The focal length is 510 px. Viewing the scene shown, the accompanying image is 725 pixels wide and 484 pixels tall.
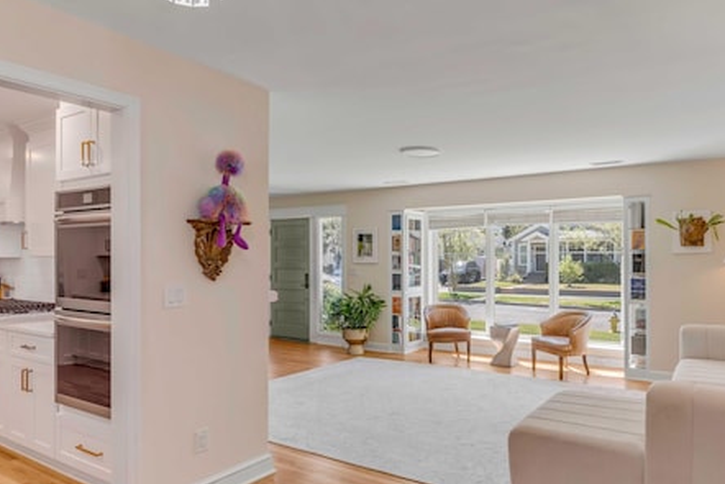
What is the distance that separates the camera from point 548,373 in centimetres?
570

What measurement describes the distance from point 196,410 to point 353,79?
6.70ft

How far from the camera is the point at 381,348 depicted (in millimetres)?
7395

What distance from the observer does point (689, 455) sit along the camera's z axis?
2.20m

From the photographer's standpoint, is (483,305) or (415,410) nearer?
(415,410)

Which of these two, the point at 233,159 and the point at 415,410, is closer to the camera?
the point at 233,159

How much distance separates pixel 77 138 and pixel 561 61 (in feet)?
9.00

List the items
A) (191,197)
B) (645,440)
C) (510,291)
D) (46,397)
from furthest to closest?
(510,291)
(46,397)
(191,197)
(645,440)

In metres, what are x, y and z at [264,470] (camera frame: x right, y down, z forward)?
(-0.59, 1.41, 3.18)

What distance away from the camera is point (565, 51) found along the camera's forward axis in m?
2.49

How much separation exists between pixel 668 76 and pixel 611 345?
4.21 metres

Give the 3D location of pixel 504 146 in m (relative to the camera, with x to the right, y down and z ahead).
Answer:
(1.31, -0.87, 4.57)

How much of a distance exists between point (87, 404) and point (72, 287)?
0.68 meters

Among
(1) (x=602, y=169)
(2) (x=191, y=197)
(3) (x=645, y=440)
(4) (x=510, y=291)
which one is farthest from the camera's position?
(4) (x=510, y=291)

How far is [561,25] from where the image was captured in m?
2.22

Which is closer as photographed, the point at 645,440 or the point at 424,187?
the point at 645,440

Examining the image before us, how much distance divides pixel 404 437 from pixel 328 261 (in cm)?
462

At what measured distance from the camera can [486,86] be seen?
3032mm

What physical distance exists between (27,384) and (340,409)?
2289 millimetres

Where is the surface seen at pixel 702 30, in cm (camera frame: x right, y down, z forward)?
(157, -98, 221)

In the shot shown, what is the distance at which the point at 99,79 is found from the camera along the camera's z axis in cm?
248

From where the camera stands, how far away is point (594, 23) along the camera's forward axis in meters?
2.19

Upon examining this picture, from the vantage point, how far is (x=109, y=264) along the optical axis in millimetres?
3049
